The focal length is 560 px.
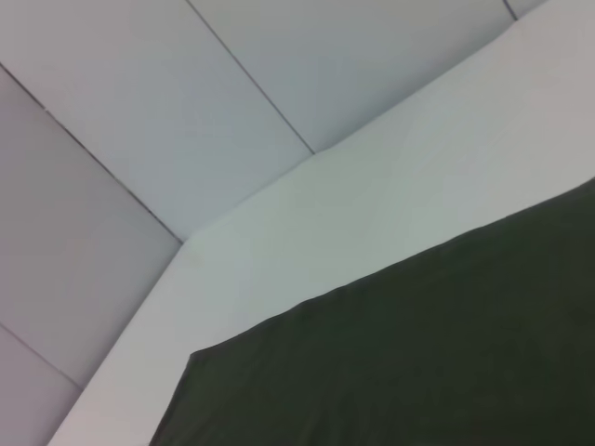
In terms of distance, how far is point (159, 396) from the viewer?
0.70 meters

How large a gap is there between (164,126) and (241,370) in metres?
0.62

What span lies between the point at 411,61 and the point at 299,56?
7.07 inches

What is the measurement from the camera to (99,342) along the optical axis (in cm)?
101.5

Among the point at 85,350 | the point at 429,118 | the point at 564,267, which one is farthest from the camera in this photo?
the point at 85,350

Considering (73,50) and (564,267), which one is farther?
(73,50)

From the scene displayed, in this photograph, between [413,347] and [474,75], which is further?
[474,75]

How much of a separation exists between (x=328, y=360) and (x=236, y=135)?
640mm

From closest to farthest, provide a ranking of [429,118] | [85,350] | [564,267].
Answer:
[564,267] < [429,118] < [85,350]

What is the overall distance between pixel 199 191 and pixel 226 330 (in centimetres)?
49.6

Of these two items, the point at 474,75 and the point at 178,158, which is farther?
the point at 178,158

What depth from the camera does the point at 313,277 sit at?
2.121 feet

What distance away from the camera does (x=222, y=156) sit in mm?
1080

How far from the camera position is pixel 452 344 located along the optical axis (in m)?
0.40

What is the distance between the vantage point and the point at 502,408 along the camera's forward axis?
0.32m

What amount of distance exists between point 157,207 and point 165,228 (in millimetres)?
52

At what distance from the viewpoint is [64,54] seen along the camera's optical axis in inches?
40.25

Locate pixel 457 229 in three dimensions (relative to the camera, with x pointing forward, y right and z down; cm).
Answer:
(50.6, 13.9, 0.4)

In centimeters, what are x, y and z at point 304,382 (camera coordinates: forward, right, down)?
(49.0, 0.2, 13.7)

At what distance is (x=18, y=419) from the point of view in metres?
0.86

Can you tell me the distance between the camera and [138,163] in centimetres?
114.0

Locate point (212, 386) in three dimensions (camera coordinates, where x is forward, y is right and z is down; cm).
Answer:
(60.9, -9.7, 17.4)

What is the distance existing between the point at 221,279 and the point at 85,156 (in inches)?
18.24
